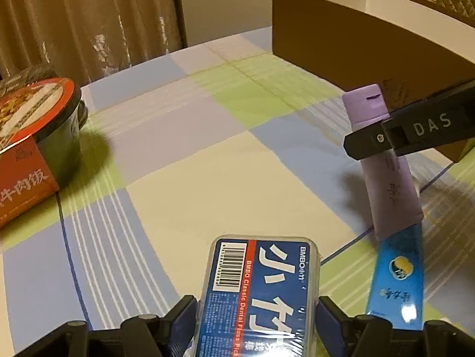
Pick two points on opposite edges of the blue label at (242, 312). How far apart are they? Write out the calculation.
True size: about 4.7 cm
Edges: (202, 308), (307, 319)
Apparent size = sqrt((307 - 202)^2 + (319 - 308)^2) = 106 px
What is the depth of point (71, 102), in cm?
24.8
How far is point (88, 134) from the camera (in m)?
0.358
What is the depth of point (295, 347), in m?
0.129
